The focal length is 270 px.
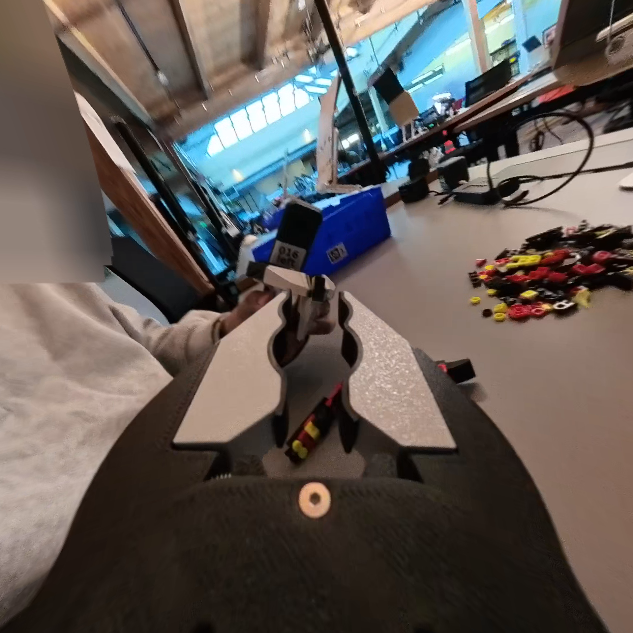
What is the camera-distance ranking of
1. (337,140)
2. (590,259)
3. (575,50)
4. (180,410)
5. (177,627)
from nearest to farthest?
(177,627)
(180,410)
(590,259)
(575,50)
(337,140)

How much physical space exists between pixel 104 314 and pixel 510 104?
2.241m

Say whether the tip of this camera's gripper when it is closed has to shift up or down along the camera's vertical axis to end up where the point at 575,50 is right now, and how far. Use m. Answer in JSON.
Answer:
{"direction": "up", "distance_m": 0.261}

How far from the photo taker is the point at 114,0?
8.538ft

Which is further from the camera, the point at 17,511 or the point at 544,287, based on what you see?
the point at 544,287

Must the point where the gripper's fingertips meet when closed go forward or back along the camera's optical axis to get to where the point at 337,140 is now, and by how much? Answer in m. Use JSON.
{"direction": "forward", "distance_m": 0.972}

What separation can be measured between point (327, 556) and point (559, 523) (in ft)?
0.445

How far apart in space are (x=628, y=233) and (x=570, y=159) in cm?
34.1

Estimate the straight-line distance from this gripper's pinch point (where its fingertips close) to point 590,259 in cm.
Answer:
24.5

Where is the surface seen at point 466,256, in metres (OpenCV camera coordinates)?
(0.197, -0.079, 0.349)

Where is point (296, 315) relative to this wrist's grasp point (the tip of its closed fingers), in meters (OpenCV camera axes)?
(-0.018, 0.013, 0.084)

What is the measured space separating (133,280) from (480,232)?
3.740 feet

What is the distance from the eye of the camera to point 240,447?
0.210ft

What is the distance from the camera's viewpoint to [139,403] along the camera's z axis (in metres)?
0.253

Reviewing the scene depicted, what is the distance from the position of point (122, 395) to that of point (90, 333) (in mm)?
79

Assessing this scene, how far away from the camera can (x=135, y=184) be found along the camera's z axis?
1652 mm

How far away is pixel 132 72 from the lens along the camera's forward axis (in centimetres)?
390.0

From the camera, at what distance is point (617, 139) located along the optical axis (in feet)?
1.406

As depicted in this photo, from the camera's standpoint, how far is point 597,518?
111mm

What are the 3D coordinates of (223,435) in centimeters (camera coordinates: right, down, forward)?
(-2.3, 2.9, 6.5)

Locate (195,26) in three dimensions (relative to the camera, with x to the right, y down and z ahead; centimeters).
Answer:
(-170.8, -409.3, 374.5)

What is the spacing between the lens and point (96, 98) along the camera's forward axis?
12.743 feet

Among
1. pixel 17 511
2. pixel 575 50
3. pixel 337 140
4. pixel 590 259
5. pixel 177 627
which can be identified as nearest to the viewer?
pixel 177 627

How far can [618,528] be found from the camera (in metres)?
0.106

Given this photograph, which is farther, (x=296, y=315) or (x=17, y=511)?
(x=296, y=315)

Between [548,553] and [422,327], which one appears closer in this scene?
[548,553]

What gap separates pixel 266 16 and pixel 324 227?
220.01 inches
